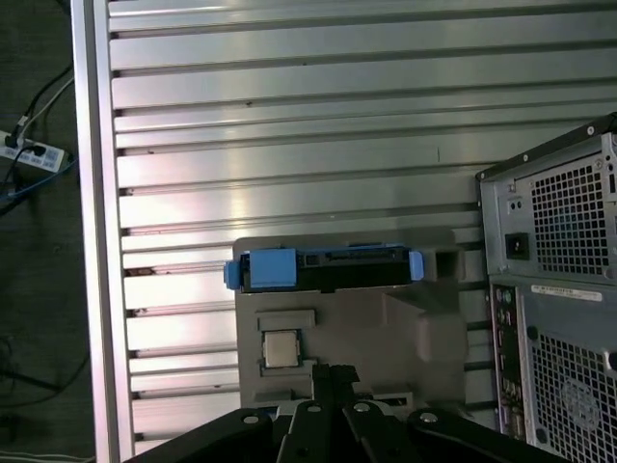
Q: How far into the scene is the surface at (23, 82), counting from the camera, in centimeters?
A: Approximately 121.8 centimeters
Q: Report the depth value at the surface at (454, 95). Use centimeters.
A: Approximately 39.0 centimeters
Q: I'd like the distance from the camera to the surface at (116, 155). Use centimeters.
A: Approximately 38.2 centimeters
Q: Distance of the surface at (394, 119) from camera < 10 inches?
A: No
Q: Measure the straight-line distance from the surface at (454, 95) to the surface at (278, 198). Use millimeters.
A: Approximately 209 millimeters
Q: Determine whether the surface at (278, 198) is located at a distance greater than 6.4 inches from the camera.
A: Yes
